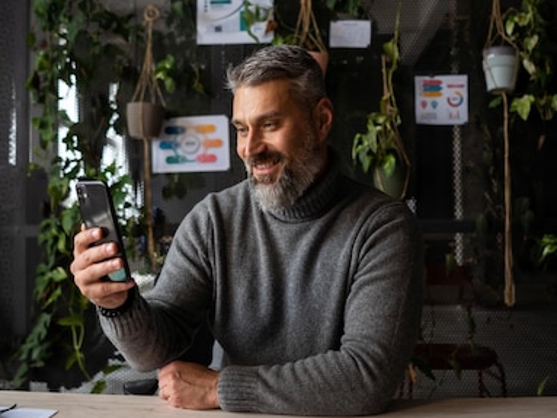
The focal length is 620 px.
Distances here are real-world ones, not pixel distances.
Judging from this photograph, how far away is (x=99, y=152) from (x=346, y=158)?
3.61 ft

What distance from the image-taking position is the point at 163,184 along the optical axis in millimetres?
2744

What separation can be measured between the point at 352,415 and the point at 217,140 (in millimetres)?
1698

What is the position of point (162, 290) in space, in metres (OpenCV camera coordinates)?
(-0.32, 0.22, 1.69)

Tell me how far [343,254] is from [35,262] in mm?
1806

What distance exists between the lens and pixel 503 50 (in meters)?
2.47

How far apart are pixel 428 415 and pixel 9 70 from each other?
2493 millimetres

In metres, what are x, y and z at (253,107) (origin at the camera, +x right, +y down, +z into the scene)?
(-0.07, -0.27, 1.63)

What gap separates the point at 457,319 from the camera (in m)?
2.69

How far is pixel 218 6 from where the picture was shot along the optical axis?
2708 mm

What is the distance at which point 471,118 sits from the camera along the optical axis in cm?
267

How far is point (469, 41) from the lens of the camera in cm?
268

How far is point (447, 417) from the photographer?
1220 millimetres

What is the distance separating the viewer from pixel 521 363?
2.70 m

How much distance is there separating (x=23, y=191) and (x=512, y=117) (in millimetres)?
2201

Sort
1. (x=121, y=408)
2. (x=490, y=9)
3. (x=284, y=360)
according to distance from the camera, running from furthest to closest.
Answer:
(x=490, y=9) > (x=284, y=360) > (x=121, y=408)

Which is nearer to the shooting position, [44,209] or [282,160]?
[282,160]

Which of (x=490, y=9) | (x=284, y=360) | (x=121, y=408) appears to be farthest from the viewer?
(x=490, y=9)

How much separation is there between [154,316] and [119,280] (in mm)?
222

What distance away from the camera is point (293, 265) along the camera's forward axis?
1680mm

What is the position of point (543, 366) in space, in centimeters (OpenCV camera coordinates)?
(114, 67, 269)

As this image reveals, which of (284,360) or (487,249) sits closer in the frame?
(284,360)

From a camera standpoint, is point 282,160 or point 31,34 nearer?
point 282,160
